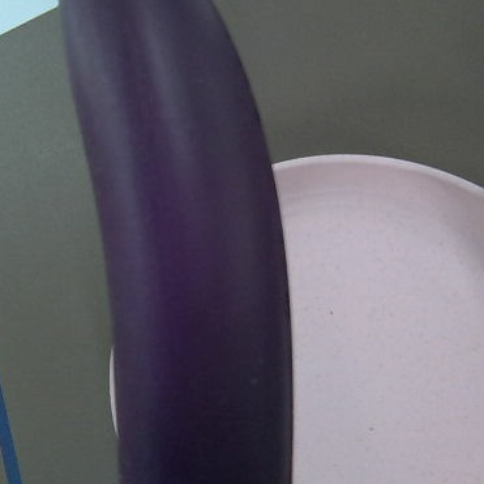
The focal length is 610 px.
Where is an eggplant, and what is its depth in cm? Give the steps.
Pixel: (172, 133)
Edges: (104, 242), (280, 221)
Size in the image = √((280 - 104)² + (242 - 221)²) = 177 px
Physical size ≈ 2.9 cm
Depth = focal length · physical size / size in the image = 610 · 2.9 / 177 = 10.0 cm
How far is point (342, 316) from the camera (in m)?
0.258
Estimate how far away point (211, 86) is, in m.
0.095
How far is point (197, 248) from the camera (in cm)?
8.9
